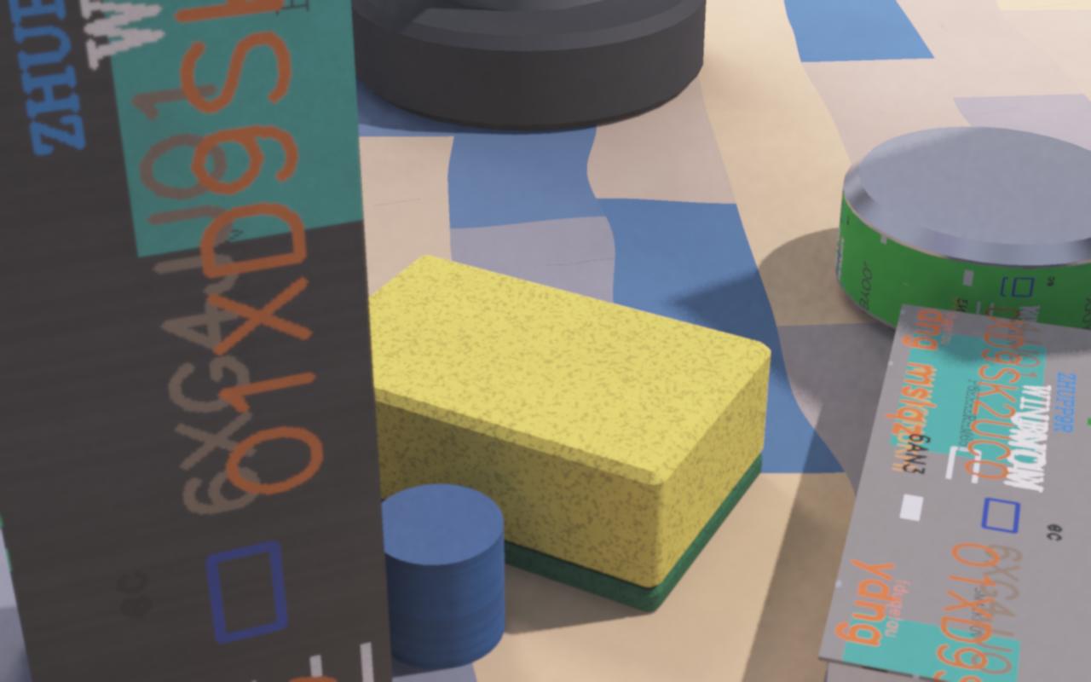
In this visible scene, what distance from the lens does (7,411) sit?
269 millimetres

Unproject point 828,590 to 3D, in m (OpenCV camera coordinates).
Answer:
(0.063, 0.056, 0.385)

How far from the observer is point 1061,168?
0.493 m

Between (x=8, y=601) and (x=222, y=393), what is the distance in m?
0.130

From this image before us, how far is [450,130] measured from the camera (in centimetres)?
60.2

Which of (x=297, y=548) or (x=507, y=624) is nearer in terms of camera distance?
(x=297, y=548)

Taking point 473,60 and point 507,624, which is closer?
point 507,624

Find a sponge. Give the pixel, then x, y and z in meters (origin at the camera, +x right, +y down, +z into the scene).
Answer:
[568,422], at (0.005, 0.018, 0.376)

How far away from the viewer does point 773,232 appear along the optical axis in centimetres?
53.5

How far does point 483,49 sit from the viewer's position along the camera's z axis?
0.584 m

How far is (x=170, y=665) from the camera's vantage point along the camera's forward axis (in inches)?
12.00

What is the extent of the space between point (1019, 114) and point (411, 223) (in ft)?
0.749

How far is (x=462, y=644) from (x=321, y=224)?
0.121 metres

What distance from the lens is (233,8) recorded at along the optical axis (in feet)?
0.823

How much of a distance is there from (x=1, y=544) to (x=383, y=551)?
5.21 inches

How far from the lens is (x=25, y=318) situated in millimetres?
263

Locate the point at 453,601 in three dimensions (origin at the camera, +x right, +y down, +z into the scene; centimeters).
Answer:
(-1.9, 5.4, 35.3)

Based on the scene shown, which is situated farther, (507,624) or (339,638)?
(507,624)
